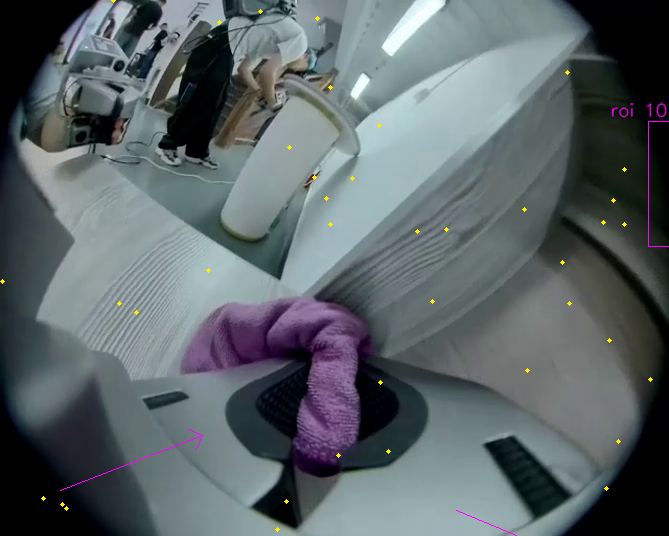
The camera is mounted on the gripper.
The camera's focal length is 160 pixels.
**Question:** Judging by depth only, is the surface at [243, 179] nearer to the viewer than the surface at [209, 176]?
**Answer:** yes

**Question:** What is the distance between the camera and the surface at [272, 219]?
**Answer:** 0.797 m

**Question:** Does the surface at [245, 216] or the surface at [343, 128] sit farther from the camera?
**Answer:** the surface at [245, 216]

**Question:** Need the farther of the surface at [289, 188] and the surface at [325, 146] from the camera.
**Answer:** the surface at [289, 188]

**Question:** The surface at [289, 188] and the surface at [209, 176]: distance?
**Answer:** 0.806 m

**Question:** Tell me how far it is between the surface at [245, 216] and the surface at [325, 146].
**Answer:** 0.510 m

